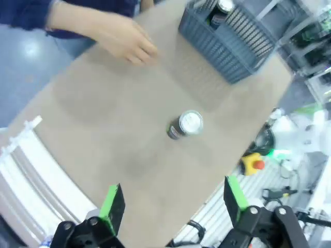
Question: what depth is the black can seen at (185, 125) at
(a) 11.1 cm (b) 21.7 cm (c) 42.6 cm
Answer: (c) 42.6 cm

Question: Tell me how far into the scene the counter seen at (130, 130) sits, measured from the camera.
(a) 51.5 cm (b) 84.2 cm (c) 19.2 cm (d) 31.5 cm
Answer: (a) 51.5 cm

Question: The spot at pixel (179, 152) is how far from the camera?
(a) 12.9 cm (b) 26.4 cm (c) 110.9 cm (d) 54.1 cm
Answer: (d) 54.1 cm

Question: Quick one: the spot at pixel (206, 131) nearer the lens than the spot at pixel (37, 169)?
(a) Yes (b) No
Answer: (b) No

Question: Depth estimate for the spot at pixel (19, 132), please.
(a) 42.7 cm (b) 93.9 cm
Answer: (a) 42.7 cm

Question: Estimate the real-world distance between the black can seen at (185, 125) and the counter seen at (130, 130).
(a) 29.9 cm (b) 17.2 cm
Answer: (b) 17.2 cm

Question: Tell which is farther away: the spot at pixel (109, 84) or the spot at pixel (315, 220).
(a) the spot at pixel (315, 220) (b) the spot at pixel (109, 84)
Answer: (a) the spot at pixel (315, 220)

